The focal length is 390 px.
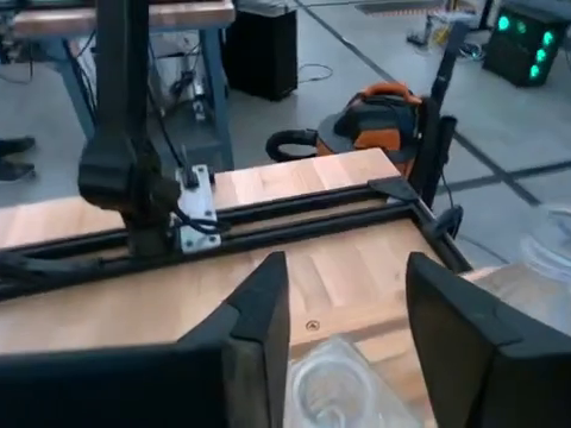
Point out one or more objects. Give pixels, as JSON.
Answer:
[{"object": "clear vase", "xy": [328, 386]}]

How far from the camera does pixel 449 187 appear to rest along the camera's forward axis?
1952mm

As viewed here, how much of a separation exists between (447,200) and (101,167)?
1771 mm

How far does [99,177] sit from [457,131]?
2.386 m

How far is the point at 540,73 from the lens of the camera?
9.034ft

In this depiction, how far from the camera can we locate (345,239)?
21.29 inches

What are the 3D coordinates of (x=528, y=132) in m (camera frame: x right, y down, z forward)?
(1.533, -0.514, 2.332)

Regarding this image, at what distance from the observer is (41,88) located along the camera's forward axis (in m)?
2.978

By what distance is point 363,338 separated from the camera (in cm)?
24.3

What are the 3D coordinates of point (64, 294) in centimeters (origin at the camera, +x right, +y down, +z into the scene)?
(-27.1, 9.9, 49.2)

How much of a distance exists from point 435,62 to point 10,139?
3.047 metres

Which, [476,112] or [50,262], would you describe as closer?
[50,262]

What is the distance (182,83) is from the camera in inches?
86.64

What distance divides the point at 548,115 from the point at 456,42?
154.8 centimetres

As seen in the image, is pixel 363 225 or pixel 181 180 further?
pixel 181 180

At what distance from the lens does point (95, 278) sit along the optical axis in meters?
0.501

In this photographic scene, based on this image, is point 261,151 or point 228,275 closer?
point 228,275

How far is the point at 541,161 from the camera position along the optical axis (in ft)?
6.900
